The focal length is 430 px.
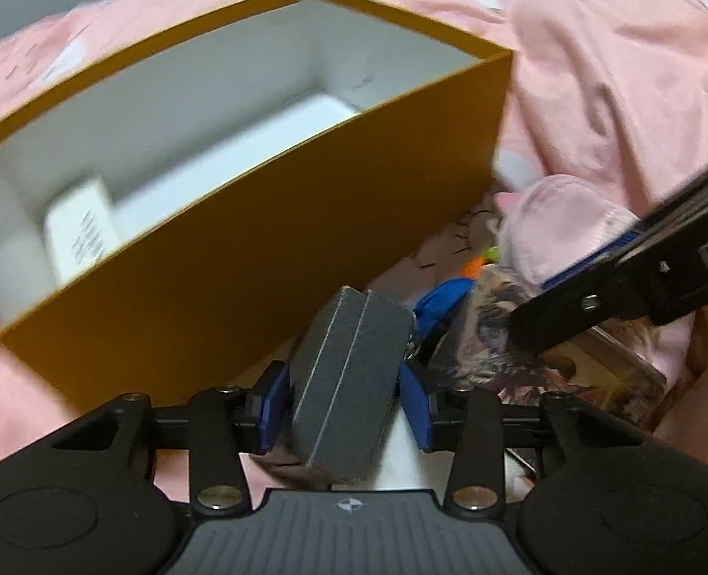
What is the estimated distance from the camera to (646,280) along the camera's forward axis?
0.09m

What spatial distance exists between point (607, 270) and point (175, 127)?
1.115ft

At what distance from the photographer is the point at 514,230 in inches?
7.48

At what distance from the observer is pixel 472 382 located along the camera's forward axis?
0.536 feet

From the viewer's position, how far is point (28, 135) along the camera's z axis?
9.33 inches

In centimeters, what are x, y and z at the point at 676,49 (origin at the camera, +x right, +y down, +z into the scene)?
(25.3, -18.1, 22.9)

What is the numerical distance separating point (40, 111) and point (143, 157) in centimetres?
10.3

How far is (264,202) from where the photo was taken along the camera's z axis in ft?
0.54

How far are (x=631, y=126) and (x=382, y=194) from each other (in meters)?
0.17

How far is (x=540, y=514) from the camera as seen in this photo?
54mm

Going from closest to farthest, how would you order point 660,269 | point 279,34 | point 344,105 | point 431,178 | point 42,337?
point 660,269
point 42,337
point 431,178
point 279,34
point 344,105

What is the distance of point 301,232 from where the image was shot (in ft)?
0.63

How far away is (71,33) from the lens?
58.3cm

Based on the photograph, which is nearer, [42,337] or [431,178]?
[42,337]

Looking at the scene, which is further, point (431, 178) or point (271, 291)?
point (431, 178)

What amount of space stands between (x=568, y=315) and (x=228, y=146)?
0.32 metres

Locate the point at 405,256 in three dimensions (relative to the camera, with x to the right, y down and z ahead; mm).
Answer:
(33, -20, 276)

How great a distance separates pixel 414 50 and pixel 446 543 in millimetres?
306

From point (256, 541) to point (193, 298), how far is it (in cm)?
13.2

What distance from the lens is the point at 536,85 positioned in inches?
11.10

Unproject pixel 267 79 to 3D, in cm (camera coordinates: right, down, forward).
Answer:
(-7.8, -18.9, 35.7)

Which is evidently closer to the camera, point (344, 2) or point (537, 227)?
point (537, 227)

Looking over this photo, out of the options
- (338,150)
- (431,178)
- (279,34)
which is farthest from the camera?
(279,34)
